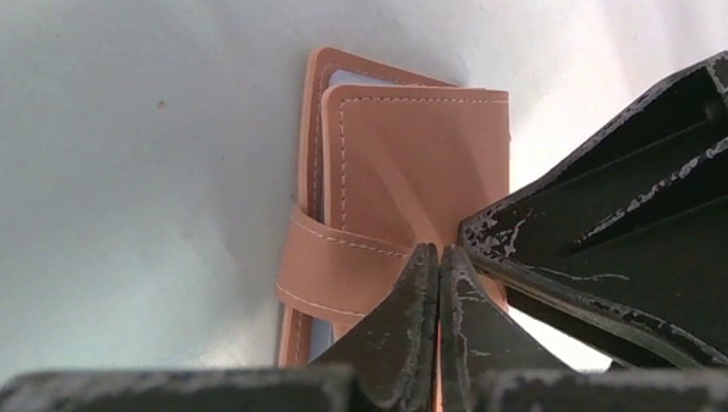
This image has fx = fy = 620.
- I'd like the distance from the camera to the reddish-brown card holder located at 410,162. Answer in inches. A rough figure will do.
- 7 inches or so.
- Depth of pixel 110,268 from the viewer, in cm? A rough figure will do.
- Its depth is about 14 centimeters.
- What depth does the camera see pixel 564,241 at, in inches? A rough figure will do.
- That's 6 inches.
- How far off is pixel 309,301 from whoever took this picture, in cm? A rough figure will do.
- It's roughly 16 centimeters from the lens.
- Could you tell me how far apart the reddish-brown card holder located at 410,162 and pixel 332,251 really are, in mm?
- ~32 millimeters
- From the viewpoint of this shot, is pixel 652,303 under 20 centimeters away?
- Yes.
